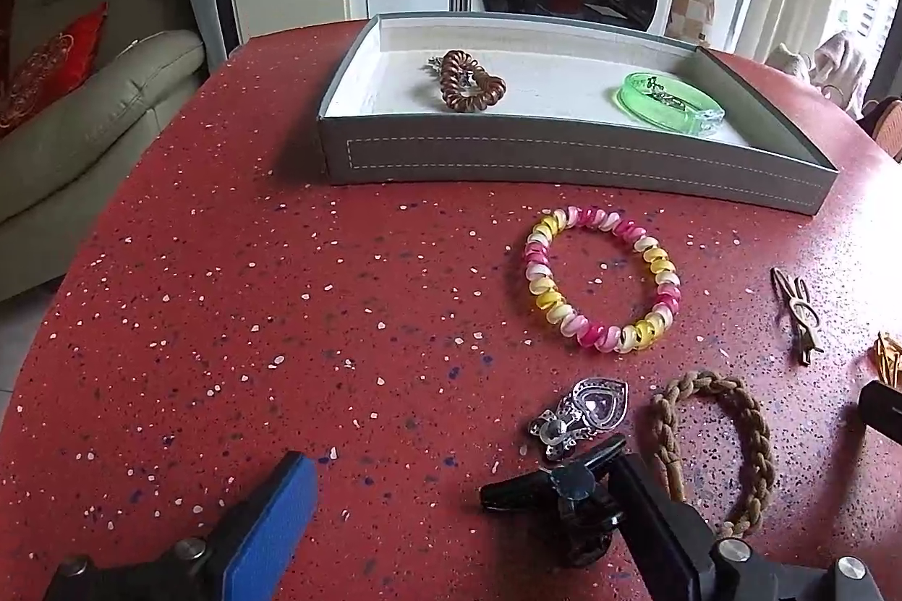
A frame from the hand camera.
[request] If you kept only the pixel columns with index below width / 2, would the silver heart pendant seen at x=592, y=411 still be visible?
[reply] no
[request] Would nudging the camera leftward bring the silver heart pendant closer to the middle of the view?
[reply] no
